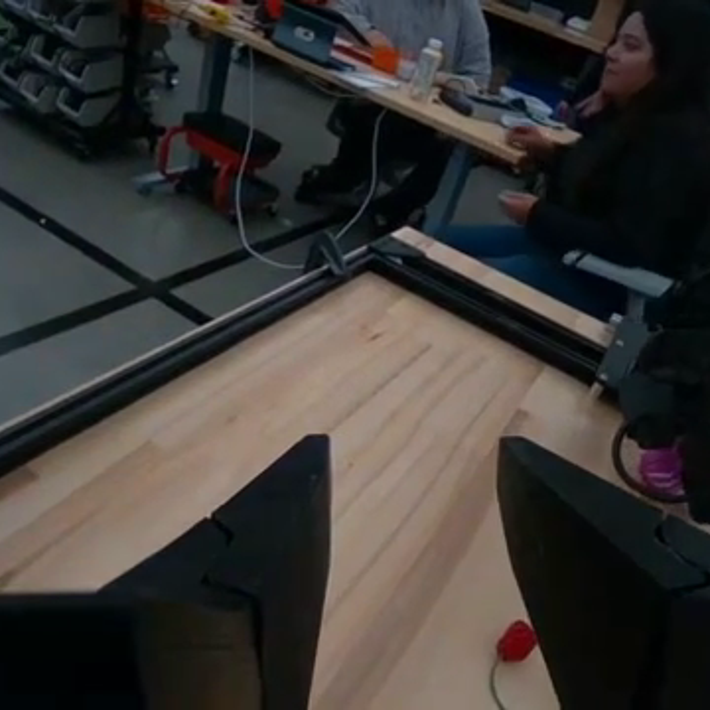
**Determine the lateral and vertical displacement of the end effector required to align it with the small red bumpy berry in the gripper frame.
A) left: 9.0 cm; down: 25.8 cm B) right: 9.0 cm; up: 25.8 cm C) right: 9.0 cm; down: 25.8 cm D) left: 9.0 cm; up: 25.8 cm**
C

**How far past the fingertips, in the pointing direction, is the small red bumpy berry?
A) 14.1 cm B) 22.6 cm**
B

